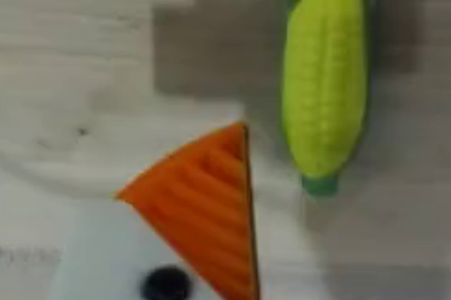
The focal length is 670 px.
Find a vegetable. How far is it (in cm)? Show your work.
Pixel: (324, 67)
Opposite edges: (283, 73), (369, 79)
Span in the image = √((369 − 283)² + (79 − 73)²) = 86 px
Real span ≈ 3.3 cm
Distance from the camera = focal length × real span ÷ span in the image = 670 × 3.3 ÷ 86 = 25.7 cm
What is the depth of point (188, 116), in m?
0.294
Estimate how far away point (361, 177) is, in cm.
30.5
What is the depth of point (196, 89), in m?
0.288
